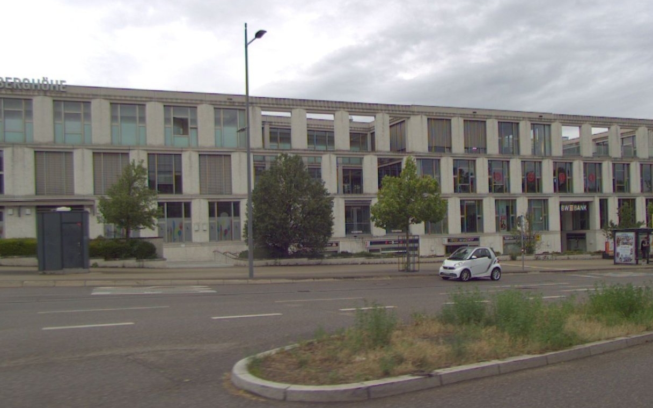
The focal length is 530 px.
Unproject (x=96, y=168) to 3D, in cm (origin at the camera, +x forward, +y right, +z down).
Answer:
(4330, -1880, -278)

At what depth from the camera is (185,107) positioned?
45926 mm

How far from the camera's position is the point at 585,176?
59666 millimetres

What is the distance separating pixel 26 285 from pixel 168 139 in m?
29.4

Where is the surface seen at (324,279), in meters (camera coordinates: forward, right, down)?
(21.33, -0.07, 2.95)

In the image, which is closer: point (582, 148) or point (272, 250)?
point (272, 250)

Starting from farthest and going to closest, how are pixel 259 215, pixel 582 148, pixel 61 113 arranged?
pixel 582 148
pixel 61 113
pixel 259 215

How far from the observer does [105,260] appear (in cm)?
2970

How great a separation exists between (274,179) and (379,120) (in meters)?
21.7

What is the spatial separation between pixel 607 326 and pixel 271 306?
6.76 m

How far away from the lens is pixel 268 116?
183 feet

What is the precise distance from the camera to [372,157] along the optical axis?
51208 mm

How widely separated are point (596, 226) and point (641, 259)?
88.5ft

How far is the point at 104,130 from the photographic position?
43.5 meters

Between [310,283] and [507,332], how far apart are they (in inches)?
509

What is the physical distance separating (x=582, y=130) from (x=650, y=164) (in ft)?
37.2

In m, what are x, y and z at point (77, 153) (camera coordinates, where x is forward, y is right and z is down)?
(42.62, -20.01, -3.85)

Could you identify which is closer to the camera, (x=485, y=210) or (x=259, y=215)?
(x=259, y=215)

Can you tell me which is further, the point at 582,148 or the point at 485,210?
the point at 582,148

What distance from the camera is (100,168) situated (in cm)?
4334

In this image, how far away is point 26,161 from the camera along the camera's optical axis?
136 feet

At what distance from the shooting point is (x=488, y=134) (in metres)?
55.8

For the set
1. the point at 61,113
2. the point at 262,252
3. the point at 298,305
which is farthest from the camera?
the point at 61,113
